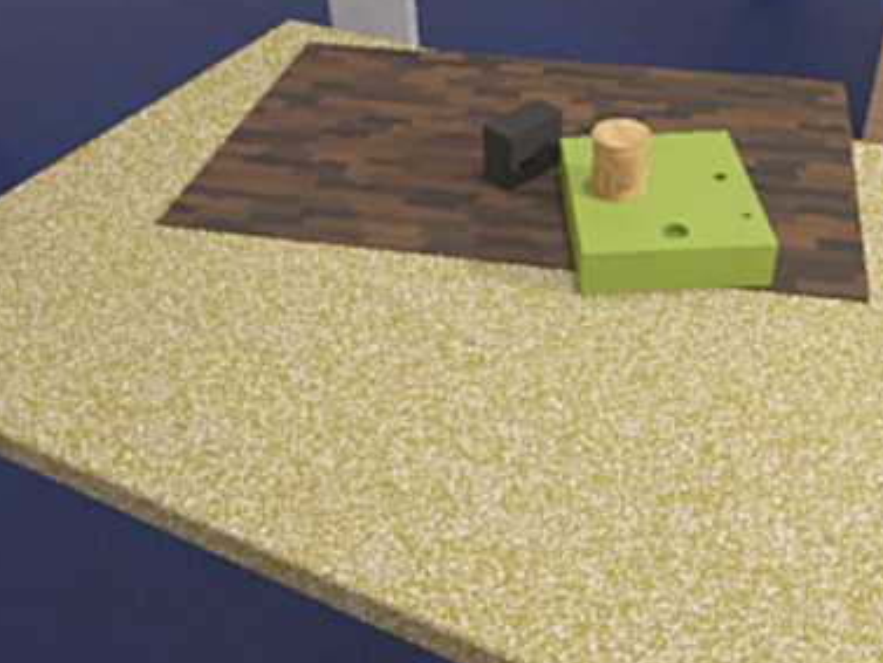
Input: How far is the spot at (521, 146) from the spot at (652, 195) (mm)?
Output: 125 millimeters
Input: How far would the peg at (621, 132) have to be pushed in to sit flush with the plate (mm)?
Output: 49 millimeters
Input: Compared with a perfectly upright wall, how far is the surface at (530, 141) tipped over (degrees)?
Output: 1°
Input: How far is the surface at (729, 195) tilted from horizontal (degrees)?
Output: 0°
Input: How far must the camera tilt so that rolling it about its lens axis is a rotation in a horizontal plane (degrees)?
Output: 50°
